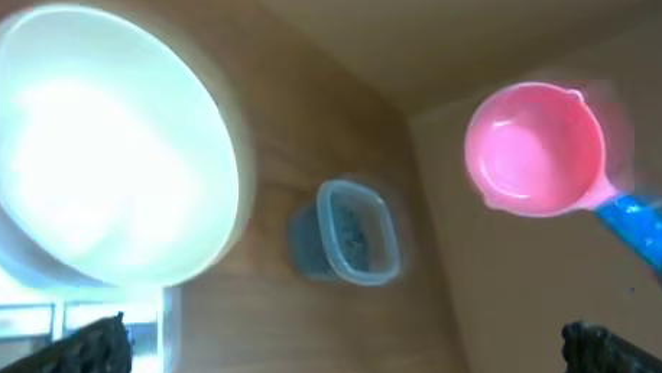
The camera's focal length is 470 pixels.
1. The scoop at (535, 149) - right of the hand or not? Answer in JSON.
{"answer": true}
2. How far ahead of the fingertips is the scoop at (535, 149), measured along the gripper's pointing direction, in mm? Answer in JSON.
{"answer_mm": 183}
